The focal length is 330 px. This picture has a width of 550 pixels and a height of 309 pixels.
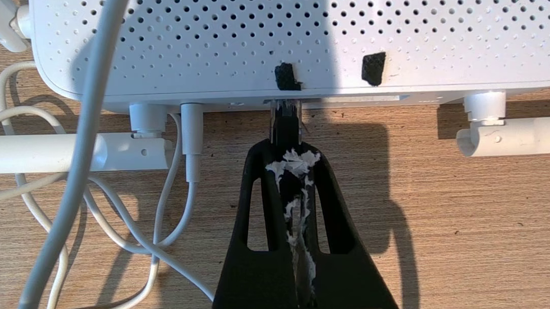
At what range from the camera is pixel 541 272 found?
0.16 m

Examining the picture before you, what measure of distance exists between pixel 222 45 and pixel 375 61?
2.02 inches

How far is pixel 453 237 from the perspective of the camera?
6.03 inches

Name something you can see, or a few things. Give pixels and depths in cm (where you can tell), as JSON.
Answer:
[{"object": "router", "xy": [296, 31], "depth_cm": 11.1}, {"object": "ethernet cable", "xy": [285, 119]}]

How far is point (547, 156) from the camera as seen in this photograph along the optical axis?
0.515ft

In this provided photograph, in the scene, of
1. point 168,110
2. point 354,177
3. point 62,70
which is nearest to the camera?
point 62,70

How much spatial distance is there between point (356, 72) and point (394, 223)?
0.07m

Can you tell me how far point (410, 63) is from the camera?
0.12 m

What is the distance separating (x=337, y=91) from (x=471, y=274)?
0.11 meters

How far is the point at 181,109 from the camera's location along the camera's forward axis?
120 mm

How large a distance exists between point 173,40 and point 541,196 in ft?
0.57

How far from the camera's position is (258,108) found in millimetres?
140

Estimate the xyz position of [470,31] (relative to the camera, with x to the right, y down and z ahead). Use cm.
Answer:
(6.7, -4.2, 11.8)

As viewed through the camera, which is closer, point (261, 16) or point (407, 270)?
point (261, 16)

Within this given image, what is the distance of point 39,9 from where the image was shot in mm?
106

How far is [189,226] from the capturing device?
144 millimetres

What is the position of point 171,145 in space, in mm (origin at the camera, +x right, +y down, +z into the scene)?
(-41, -4, 130)

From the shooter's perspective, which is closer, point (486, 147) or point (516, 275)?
point (486, 147)
